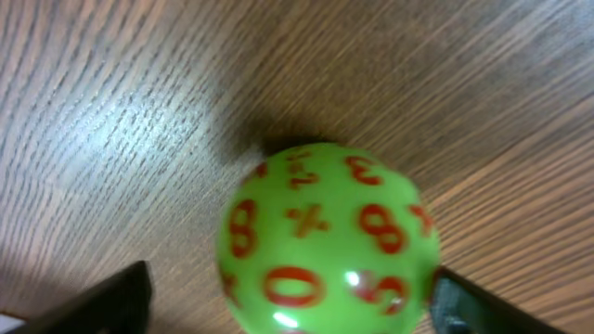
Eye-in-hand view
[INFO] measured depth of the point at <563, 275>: 6.1 inches
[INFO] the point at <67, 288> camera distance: 7.0 inches
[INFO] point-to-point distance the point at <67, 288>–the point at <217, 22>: 7.2 inches
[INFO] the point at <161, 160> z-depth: 4.7 inches
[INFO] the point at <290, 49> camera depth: 3.7 inches
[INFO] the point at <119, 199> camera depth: 5.2 inches
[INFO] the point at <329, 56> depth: 3.7 inches
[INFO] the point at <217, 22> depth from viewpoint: 3.5 inches
